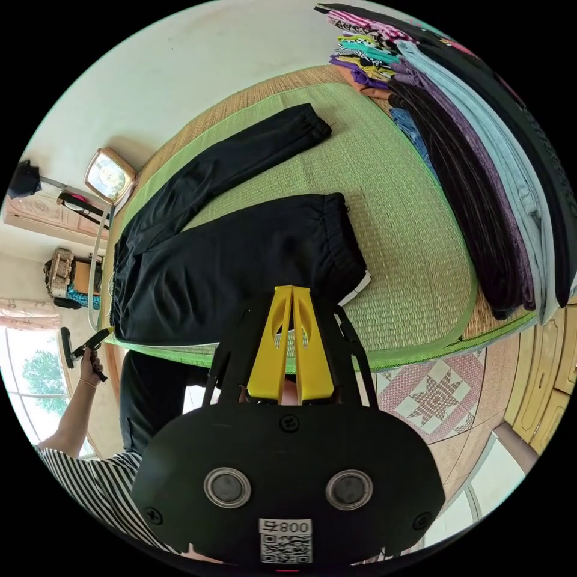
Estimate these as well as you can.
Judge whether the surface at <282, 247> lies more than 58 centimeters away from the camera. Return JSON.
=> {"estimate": false}
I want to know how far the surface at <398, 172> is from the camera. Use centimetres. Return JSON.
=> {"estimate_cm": 19.8}
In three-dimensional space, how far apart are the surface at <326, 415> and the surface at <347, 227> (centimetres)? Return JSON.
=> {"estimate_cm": 22.7}
